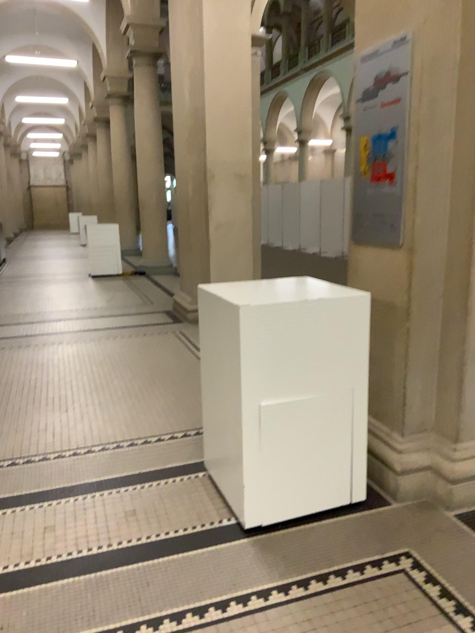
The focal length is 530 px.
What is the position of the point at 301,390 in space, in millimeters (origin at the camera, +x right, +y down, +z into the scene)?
(267, 321, 2225)

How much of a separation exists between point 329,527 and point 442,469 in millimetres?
596

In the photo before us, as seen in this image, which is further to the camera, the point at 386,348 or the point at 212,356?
the point at 386,348

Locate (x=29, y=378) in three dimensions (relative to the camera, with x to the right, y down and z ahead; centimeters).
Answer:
(-167, 51, 423)

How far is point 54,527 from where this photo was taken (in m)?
2.32

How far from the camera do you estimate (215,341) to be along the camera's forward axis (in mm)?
2334

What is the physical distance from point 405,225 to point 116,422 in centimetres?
216

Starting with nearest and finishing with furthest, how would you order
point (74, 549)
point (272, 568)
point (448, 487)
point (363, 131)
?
point (272, 568) < point (74, 549) < point (448, 487) < point (363, 131)

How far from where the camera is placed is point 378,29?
2.44 meters

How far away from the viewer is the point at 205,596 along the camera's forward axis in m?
1.89

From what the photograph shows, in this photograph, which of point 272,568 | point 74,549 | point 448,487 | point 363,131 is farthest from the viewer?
point 363,131

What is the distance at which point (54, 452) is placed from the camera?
3.00 metres

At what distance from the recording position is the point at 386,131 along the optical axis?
243 cm

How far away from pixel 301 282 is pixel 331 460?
80 cm

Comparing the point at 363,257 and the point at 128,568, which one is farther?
the point at 363,257

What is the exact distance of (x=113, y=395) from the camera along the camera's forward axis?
3.86m

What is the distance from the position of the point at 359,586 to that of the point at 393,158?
5.85 feet

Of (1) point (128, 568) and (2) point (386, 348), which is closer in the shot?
(1) point (128, 568)

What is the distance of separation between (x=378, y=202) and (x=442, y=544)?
153cm

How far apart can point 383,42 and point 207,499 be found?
89.1 inches

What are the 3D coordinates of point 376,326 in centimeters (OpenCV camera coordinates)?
(70, 6, 270)

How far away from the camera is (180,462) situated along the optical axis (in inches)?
113

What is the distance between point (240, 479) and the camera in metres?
2.24
